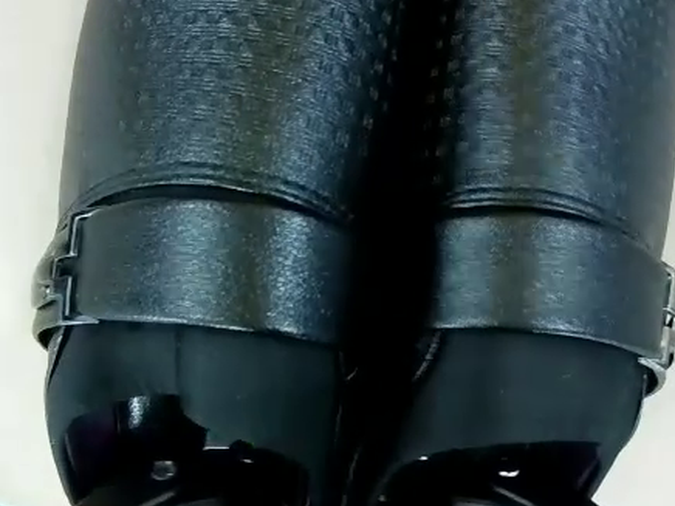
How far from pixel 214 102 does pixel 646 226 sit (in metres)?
0.089

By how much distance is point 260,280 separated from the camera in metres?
0.094

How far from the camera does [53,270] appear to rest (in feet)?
0.341

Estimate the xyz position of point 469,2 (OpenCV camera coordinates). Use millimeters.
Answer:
(27, -49, 102)

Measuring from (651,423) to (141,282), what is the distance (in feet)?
0.733

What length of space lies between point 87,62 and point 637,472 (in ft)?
0.898

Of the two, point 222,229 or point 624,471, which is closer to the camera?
point 222,229

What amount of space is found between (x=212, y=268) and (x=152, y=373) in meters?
0.022

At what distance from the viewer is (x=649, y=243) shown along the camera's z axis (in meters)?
0.106

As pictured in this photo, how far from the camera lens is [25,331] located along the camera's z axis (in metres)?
0.192

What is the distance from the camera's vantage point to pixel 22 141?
16.2cm

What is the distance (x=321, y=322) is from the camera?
0.323ft

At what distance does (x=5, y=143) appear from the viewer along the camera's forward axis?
0.162 metres

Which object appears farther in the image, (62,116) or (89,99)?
(62,116)

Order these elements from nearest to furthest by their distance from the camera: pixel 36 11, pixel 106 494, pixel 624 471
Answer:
pixel 106 494
pixel 36 11
pixel 624 471

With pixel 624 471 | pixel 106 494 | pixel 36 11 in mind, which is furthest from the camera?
pixel 624 471

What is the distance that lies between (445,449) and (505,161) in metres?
0.052

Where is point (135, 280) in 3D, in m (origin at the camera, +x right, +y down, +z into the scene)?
(-0.035, 0.005, 0.094)

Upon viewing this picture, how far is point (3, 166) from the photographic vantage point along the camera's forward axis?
0.166 meters

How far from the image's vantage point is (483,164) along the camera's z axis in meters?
0.099

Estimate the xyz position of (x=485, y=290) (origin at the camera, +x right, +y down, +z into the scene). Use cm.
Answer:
(2.6, 0.7, 9.6)

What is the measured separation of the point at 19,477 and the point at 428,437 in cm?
22.8

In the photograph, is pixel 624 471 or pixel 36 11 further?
pixel 624 471
